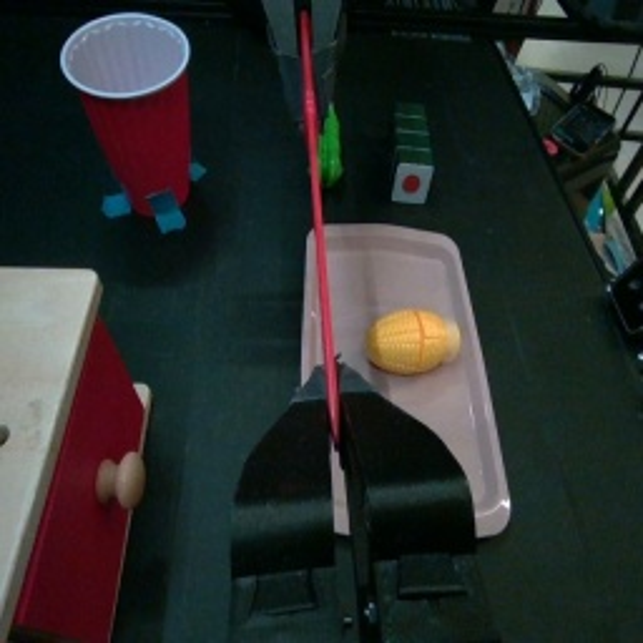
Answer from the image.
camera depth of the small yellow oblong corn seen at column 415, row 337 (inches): 11.9
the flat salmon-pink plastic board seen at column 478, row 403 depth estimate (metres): 0.316
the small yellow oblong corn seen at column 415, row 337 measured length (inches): 3.1
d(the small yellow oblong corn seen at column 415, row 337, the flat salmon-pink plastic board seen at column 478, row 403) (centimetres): 6.8
